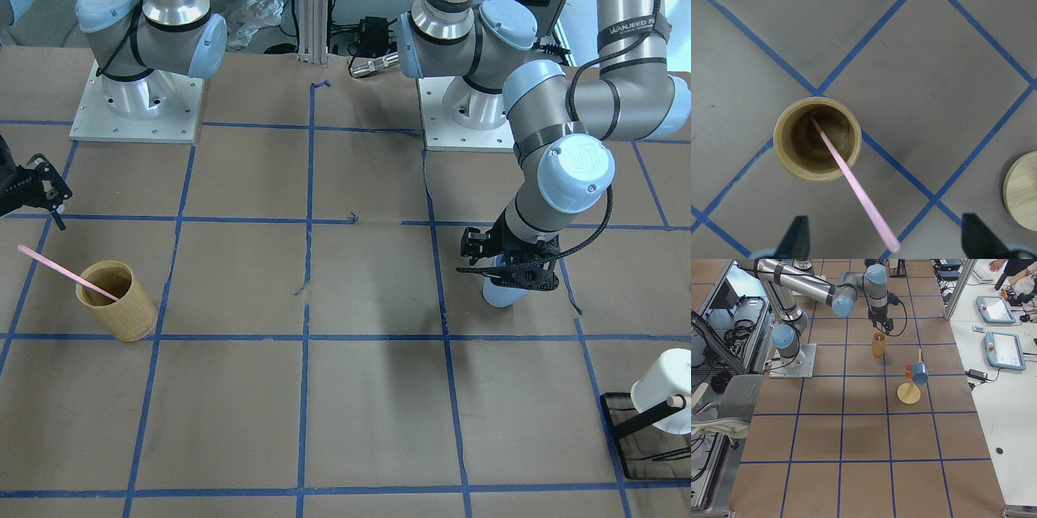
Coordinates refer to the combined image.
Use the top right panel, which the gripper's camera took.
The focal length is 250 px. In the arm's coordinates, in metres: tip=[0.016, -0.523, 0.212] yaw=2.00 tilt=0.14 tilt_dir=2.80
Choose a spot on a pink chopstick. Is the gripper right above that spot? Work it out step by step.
Pink chopstick: at (853, 181)
Spot straight below the gripper: (879, 211)
Gap right in the image ≈ -0.016 m
Gap up in the image ≈ 0.015 m
Image right, in the arm's axes = (cos(yaw), sin(yaw)) = (cos(2.00), sin(2.00)) = (-0.416, 0.909)
Image up, in the arm's axes = (-sin(yaw), cos(yaw)) = (-0.909, -0.416)
Move = gap right · image right + gap up · image up = -0.016 · (-0.416, 0.909) + 0.015 · (-0.909, -0.416) = (-0.007, -0.021) m
Target = tip + move = (0.016, -0.523) + (-0.007, -0.021) = (0.009, -0.544) m
Length of the move = √((-0.007)² + (-0.021)²) = 0.022 m
Lined up (within 0.02 m)? 0.022 ≥ 0.02, so no
